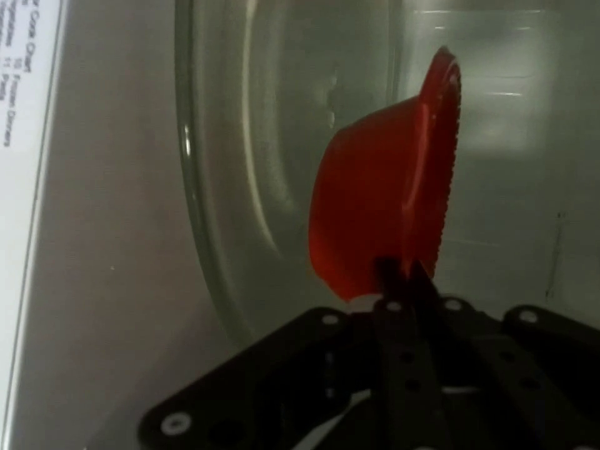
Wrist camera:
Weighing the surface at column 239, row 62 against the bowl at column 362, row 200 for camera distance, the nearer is the bowl at column 362, row 200.
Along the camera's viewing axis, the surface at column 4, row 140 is 0.140 m out.
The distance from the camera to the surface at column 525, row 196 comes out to 0.479 m.
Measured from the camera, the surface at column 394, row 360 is 0.095 m away.
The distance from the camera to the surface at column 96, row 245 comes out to 0.158 m.
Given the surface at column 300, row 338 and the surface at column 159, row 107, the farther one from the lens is the surface at column 159, row 107.
